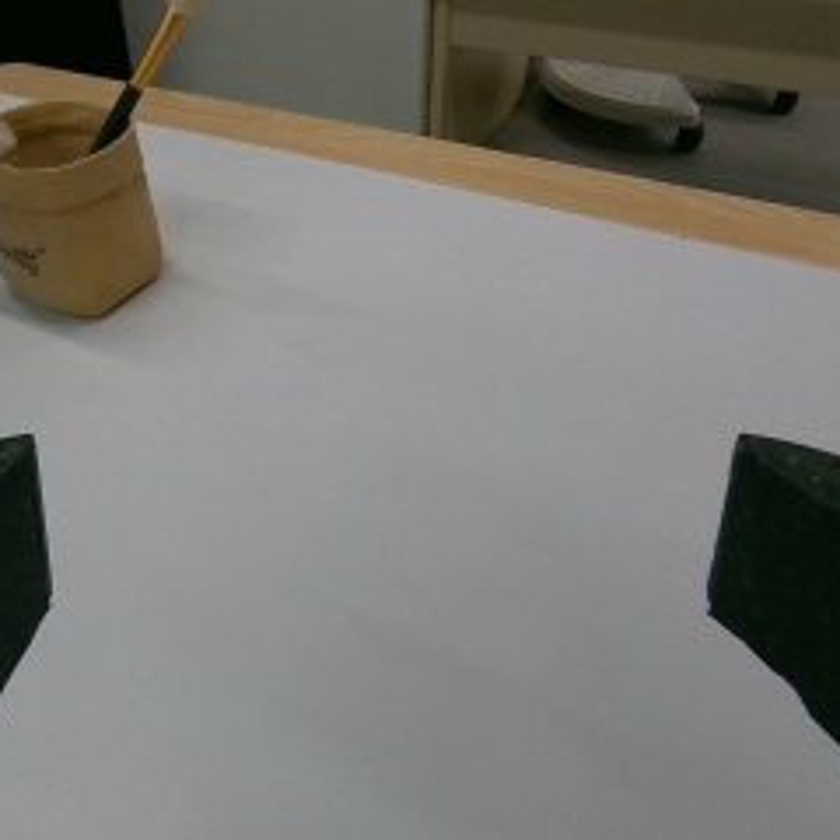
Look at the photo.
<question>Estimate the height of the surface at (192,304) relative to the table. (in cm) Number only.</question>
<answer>0.0</answer>
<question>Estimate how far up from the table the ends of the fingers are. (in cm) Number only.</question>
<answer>12.7</answer>
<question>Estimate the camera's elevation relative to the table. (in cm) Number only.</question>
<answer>21.1</answer>
